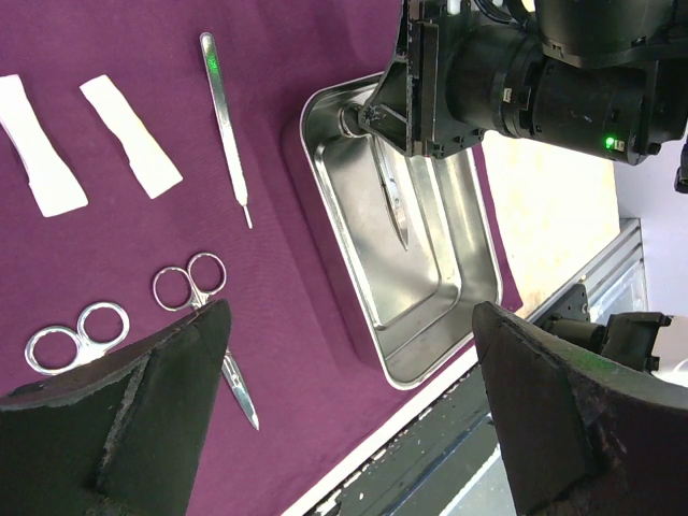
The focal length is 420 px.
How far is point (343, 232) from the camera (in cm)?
34.6
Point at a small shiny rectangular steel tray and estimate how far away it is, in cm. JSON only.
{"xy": [406, 300], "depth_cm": 39.5}
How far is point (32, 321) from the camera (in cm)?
22.8
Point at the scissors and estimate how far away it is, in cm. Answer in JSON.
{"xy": [89, 349], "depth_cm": 24.5}
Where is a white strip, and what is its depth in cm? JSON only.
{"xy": [156, 172], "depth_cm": 25.8}
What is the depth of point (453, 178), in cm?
39.3
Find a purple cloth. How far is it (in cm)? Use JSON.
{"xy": [320, 400], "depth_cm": 34.6}
